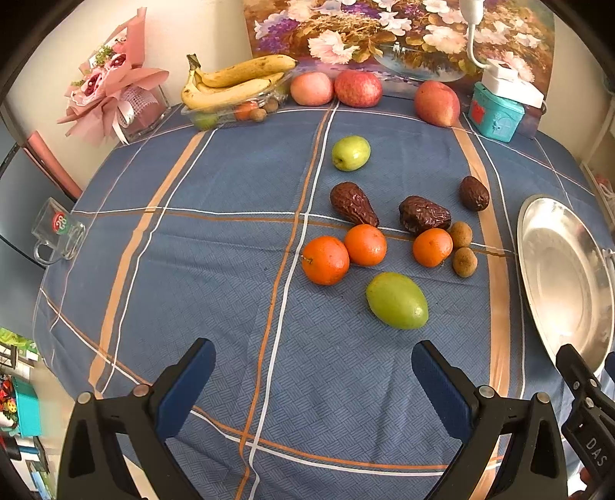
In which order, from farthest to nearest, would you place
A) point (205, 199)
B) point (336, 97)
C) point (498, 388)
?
1. point (336, 97)
2. point (205, 199)
3. point (498, 388)

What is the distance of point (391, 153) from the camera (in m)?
0.255

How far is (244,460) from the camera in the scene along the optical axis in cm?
14.4

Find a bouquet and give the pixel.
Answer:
(112, 89)

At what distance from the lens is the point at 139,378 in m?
0.181

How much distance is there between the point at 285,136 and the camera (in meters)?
0.295

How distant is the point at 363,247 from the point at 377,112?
0.268m

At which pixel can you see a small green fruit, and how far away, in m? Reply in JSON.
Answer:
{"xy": [351, 153], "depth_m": 0.229}

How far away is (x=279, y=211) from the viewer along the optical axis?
240 millimetres

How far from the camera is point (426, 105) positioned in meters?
0.256

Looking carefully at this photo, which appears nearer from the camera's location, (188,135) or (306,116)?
(306,116)

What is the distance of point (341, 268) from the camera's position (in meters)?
0.180

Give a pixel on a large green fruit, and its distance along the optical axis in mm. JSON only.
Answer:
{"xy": [397, 300], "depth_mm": 159}

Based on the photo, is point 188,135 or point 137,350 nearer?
point 137,350

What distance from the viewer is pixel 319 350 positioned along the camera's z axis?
0.180 meters

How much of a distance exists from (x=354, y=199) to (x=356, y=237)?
0.041 meters

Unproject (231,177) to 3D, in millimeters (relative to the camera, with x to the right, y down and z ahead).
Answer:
(-103, -119, 275)

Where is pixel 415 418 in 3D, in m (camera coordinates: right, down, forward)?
(0.082, 0.117, 0.146)

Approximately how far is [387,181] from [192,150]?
0.309m

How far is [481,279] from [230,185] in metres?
0.299
